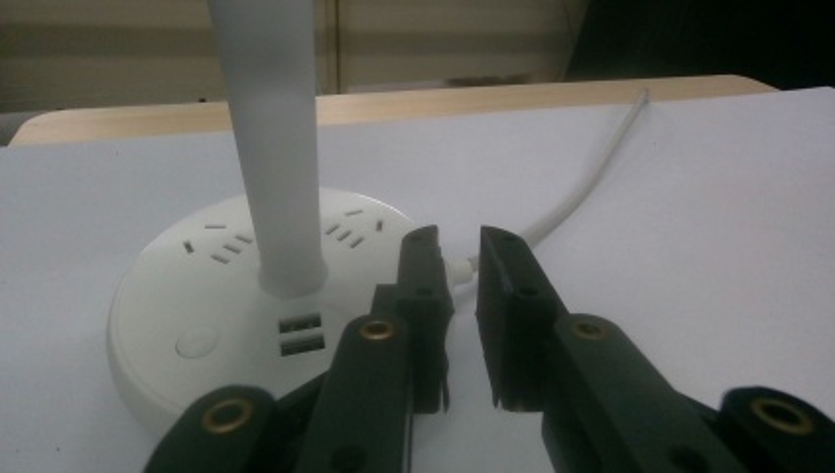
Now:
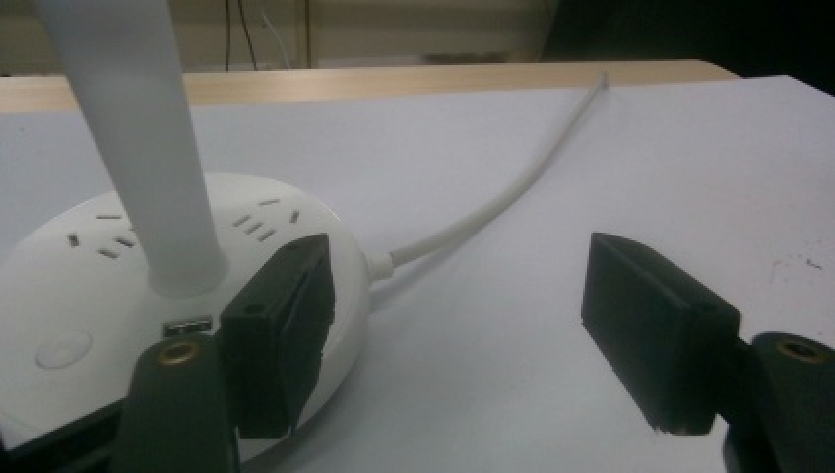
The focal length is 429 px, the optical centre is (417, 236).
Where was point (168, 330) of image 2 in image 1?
[282, 326]
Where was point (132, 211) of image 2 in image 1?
[257, 216]
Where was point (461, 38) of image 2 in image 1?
[486, 62]
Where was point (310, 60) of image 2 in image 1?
[339, 86]
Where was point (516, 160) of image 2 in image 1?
[568, 173]
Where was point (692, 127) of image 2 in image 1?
[737, 138]
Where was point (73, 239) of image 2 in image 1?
[188, 246]
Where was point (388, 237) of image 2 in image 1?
[456, 246]
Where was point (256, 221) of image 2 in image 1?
[346, 230]
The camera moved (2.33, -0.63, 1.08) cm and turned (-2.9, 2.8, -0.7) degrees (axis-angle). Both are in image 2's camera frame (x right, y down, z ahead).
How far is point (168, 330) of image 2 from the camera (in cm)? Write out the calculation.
Match in image 1: (282, 326)
Lens distortion: small
Corrected for the turn = (282, 326) rotated by (2.9, -2.8, 0.7) degrees = (259, 303)
Parallax in x = 259 − 168 = 91 px
Pixels from centre = 259 − 417 = -158 px
Depth = (focal length × move right − pixels from centre × move ahead) ÷ parallax = (429 × 2.33 − (-158) × 1.08) ÷ 91 = (999.57 − (-170.64)) ÷ 91 = 1170.21 ÷ 91 = 12.9 cm
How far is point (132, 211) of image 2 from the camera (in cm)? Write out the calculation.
Match in image 1: (257, 216)
Lens distortion: small
Corrected for the turn = (257, 216) rotated by (2.9, -2.8, 0.7) degrees = (232, 191)
Parallax in x = 232 − 132 = 100 px
Pixels from centre = 232 − 417 = -185 px
Depth = (focal length × move right − pixels from centre × move ahead) ÷ parallax = (429 × 2.33 − (-185) × 1.08) ÷ 100 = (999.57 − (-199.8)) ÷ 100 = 1199.37 ÷ 100 = 12.0 cm
